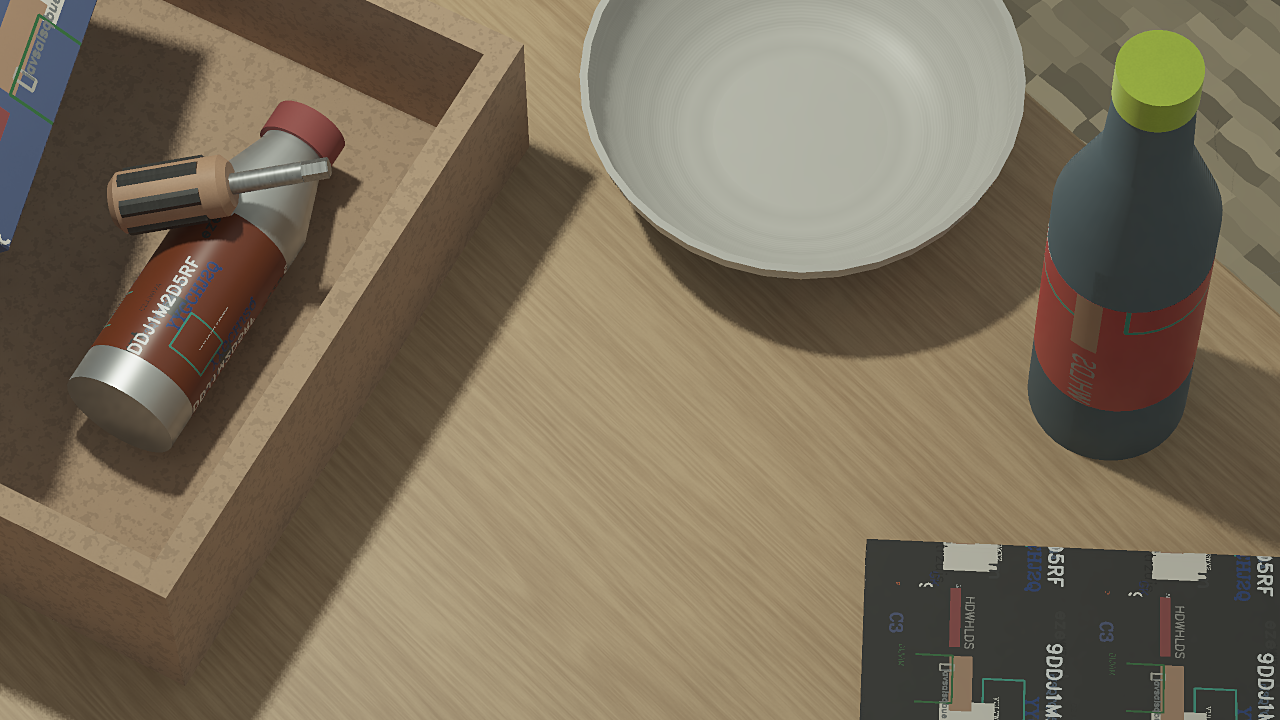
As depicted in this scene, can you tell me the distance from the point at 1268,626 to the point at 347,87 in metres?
0.42

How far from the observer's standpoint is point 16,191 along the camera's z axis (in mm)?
1722

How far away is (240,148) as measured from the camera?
73.50 inches

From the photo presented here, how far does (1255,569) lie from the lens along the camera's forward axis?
1.76m

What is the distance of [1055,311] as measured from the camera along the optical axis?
1732 millimetres

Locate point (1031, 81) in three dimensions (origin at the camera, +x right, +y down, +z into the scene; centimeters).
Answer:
(21.9, -15.6, 269.5)

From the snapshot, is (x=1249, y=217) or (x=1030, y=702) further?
(x=1249, y=217)

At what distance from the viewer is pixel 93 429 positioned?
1810 millimetres

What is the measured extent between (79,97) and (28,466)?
16.2 cm

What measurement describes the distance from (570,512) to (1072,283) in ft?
0.71

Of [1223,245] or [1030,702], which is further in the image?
[1223,245]

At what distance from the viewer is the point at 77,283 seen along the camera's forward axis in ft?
6.04

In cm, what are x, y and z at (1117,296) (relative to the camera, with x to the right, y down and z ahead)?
(16.8, -2.2, 169.3)

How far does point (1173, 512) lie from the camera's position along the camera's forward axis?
179.3 centimetres

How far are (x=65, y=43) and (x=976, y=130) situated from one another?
0.35m

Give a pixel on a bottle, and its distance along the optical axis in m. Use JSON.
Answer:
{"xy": [202, 294], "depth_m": 1.787}

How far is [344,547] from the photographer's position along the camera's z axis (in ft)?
5.87
